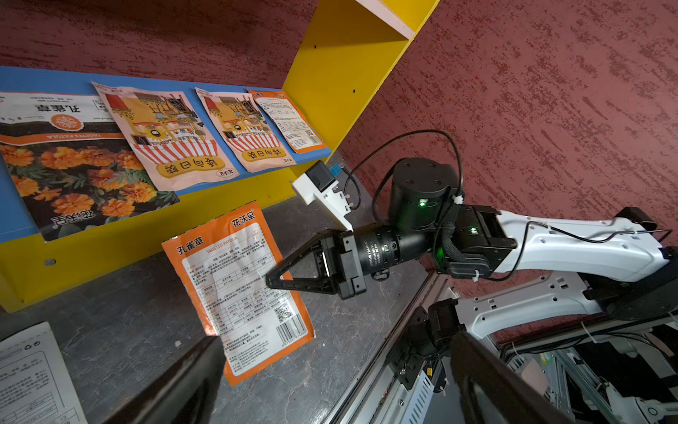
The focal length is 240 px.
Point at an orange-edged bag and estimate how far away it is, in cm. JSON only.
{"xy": [222, 257], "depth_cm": 27.3}
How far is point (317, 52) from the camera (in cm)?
50.9
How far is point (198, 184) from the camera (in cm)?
31.4
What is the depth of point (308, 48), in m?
0.518
